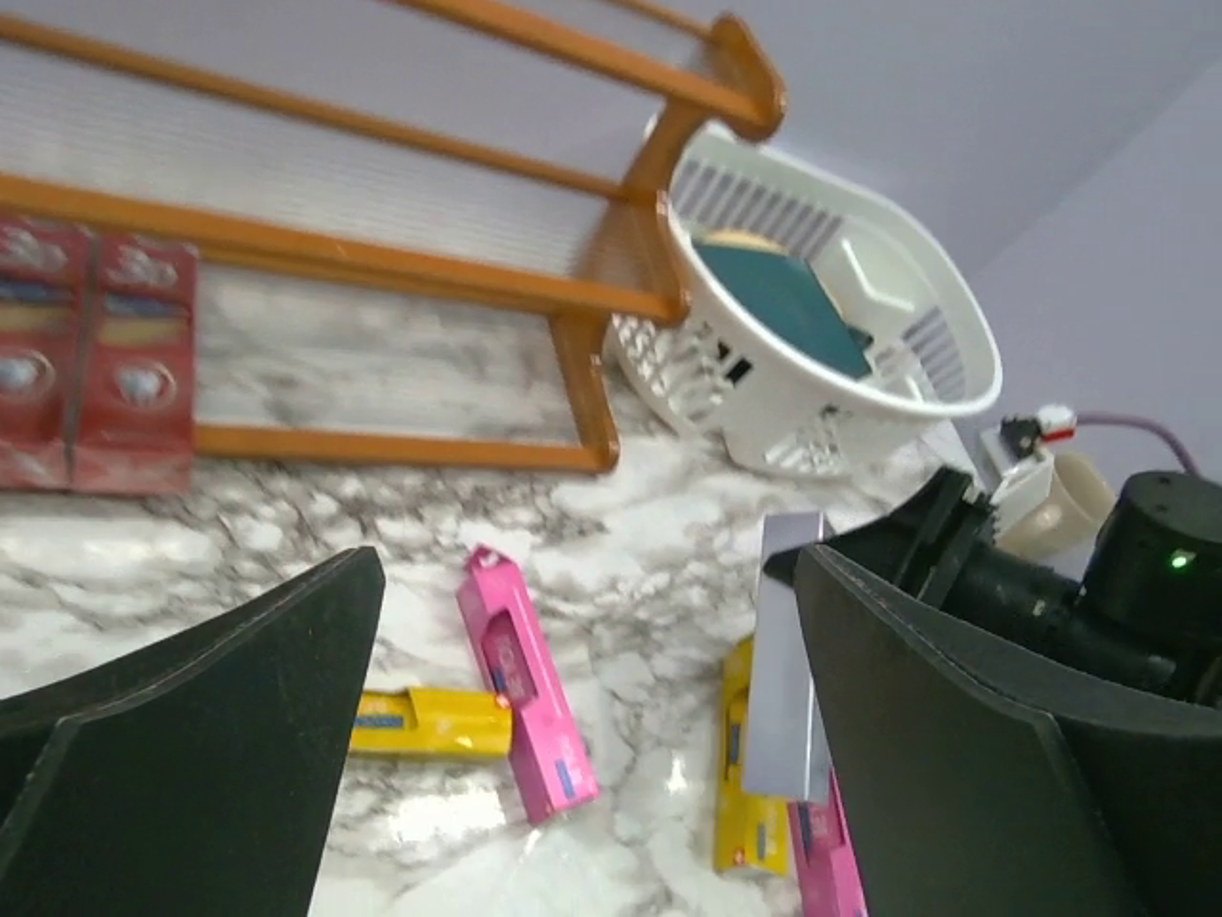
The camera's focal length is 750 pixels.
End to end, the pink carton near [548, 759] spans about 176 mm.
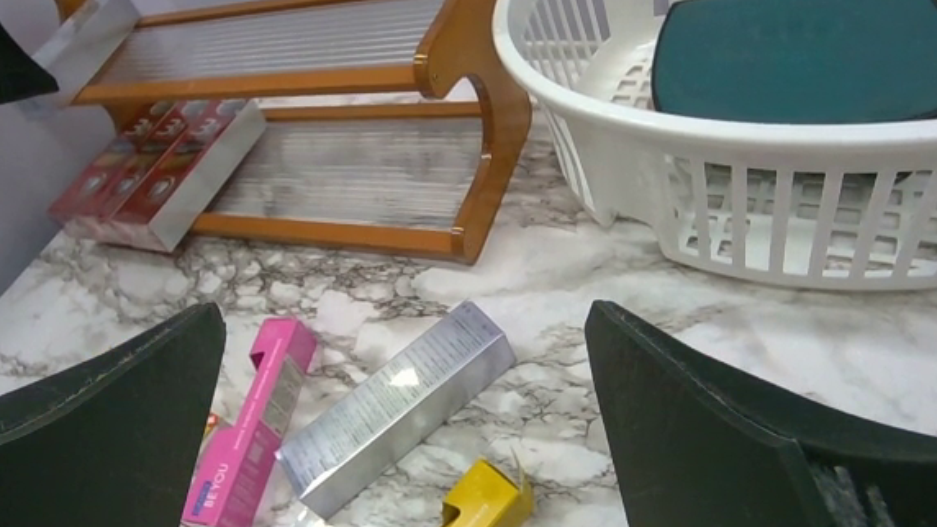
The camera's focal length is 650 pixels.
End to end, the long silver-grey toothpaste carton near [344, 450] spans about 165 mm.
